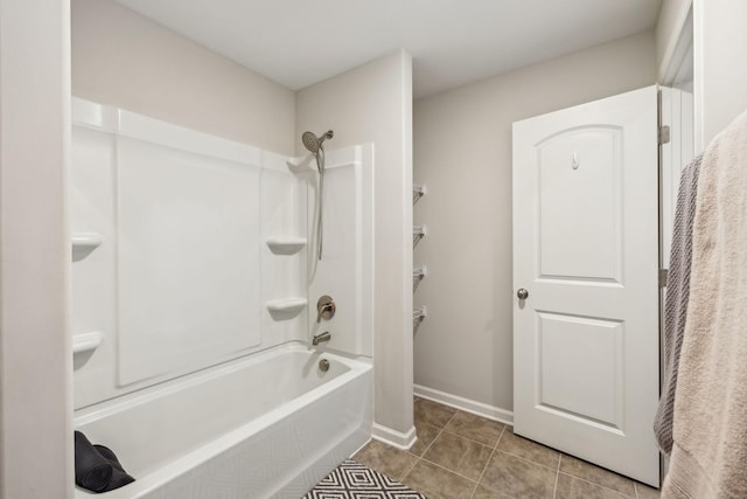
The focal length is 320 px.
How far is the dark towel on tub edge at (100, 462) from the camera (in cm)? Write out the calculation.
Opposite edges: (74, 444), (135, 480)
Physical size: about 22.8 cm
Size in pixels = sqrt((135 - 74)^2 + (480 - 444)^2) = 71 px
Depth = focal length * physical size / size in pixels = 320 * 22.8 / 71 = 102.8 cm
